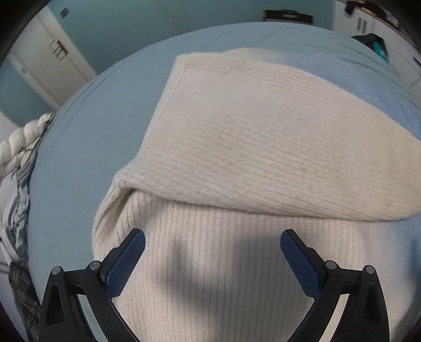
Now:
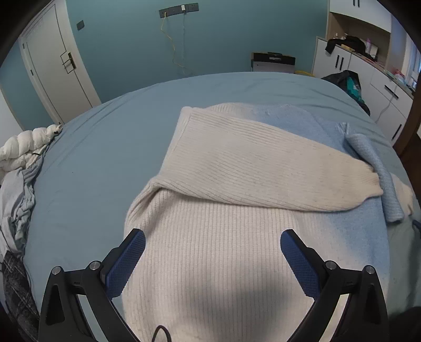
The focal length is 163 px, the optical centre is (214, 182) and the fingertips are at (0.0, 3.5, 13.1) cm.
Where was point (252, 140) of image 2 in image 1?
[288, 95]
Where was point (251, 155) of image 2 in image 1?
[291, 118]
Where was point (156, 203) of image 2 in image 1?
[128, 215]
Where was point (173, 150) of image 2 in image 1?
[158, 117]
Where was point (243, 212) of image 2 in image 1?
[284, 226]
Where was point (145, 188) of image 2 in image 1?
[110, 190]
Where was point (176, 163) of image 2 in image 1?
[161, 139]
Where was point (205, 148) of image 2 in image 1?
[211, 107]
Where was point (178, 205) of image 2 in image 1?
[168, 214]
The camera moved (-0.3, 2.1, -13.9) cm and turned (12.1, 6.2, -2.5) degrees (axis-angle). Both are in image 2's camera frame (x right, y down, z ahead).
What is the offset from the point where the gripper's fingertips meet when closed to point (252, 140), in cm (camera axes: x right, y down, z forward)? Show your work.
Same point in image 1: (288, 95)
Lens distortion: too large to triangulate
Estimated depth ≈ 34.2 cm
Right of the camera ≈ 8.4 cm
Down from the camera ≈ -9.0 cm
Offset = (right, down, depth) - fingertips = (8.4, -9.0, 34.2) - (0.0, 3.5, 13.1) = (8.4, -12.5, 21.1) cm
Between the fingers? no
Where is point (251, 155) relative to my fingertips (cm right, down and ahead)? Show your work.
Same point in image 1: (291, 118)
Lens distortion: too large to triangulate
Estimated depth ≈ 32.7 cm
Right of the camera ≈ 7.8 cm
Down from the camera ≈ -5.5 cm
Offset = (right, down, depth) - fingertips = (7.8, -5.5, 32.7) - (0.0, 3.5, 13.1) = (7.8, -9.0, 19.6) cm
Between the fingers? no
